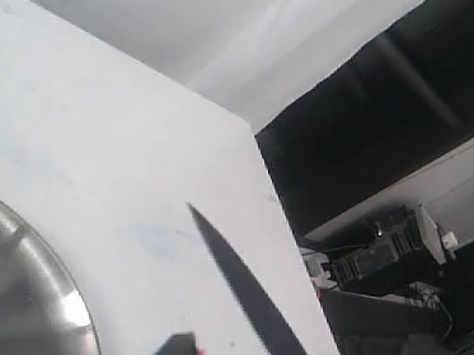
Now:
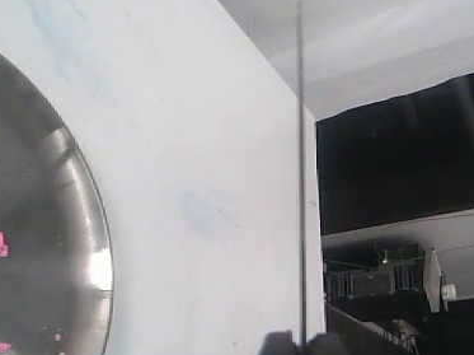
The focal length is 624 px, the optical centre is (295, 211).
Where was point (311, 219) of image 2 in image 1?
[273, 214]
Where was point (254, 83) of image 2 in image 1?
[178, 109]
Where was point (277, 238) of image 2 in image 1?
[246, 240]
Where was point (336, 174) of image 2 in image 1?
[306, 169]
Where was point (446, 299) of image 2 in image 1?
[450, 248]
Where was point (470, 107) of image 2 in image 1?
[404, 63]
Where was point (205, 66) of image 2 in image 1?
[124, 110]
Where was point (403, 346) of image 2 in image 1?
[428, 307]
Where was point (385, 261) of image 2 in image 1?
[380, 232]
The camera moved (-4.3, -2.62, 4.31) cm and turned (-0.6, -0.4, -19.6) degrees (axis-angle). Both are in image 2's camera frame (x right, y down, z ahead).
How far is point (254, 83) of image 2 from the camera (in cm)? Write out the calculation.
In image 1: (178, 109)
Lens distortion: small
Without the rotation = (178, 109) rotated by (0.6, 0.4, 19.6) degrees = (224, 70)
Shift in x = 224 - 254 = -30 px
Pixels from centre = 224 - 295 = -71 px
Depth = (focal length × move right - pixels from centre × move ahead) / shift = (624 × (-4.3) - (-71) × 4.31) / (-30) = (-2683.2 - (-306.01)) / (-30) = -2377.19 / (-30) = 79.2 cm
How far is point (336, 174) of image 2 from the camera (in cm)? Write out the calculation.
In image 1: (306, 169)
Lens distortion: small
Without the rotation = (306, 169) rotated by (0.6, 0.4, 19.6) degrees = (325, 169)
Shift in x = 325 - 336 = -11 px
Pixels from centre = 325 - 295 = 30 px
Depth = (focal length × move right - pixels from centre × move ahead) / shift = (624 × (-4.3) - 30 × 4.31) / (-11) = (-2683.2 - 129.3) / (-11) = -2812.5 / (-11) = 255.7 cm
